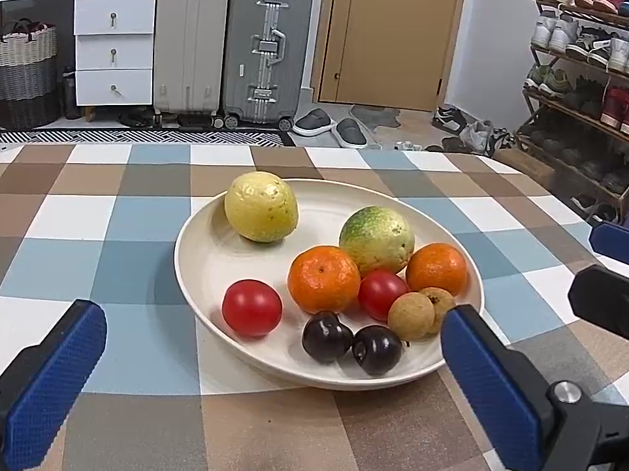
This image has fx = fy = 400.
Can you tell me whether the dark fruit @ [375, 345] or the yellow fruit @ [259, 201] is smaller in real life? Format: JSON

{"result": "dark fruit"}

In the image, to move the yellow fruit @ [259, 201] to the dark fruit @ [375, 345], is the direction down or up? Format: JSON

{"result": "down"}

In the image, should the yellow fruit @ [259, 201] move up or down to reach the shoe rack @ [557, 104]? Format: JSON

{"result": "up"}

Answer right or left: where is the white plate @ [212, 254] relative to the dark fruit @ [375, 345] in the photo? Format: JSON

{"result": "left"}

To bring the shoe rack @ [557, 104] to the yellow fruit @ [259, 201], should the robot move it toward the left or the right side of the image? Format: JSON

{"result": "left"}

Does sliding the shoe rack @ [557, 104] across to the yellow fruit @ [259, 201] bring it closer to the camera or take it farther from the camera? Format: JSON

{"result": "closer"}

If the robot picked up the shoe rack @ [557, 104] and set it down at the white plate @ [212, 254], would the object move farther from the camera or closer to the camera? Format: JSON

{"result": "closer"}

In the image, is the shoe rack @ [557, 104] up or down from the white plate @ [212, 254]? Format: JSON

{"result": "up"}

